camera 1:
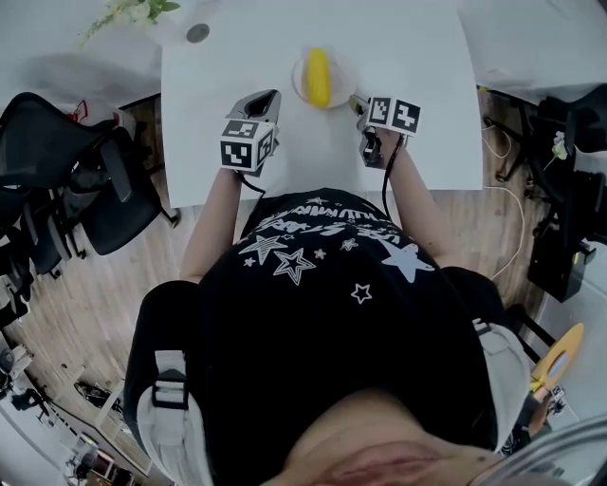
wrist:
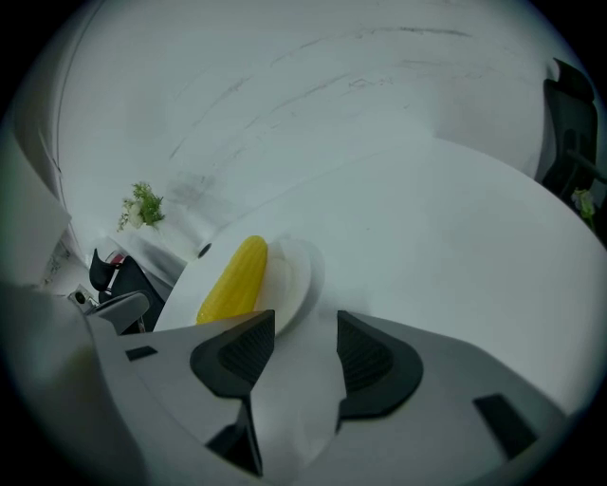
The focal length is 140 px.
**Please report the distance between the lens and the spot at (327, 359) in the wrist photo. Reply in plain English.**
I'd say 93 mm.

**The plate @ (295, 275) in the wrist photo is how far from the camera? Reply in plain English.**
About 167 mm from the camera.

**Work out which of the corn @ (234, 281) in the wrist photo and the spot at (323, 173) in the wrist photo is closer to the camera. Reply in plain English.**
The closer one is the corn @ (234, 281) in the wrist photo.

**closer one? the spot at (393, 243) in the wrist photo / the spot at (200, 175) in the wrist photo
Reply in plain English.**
The spot at (393, 243) in the wrist photo, it seems.

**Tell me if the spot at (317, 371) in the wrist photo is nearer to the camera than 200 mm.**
yes

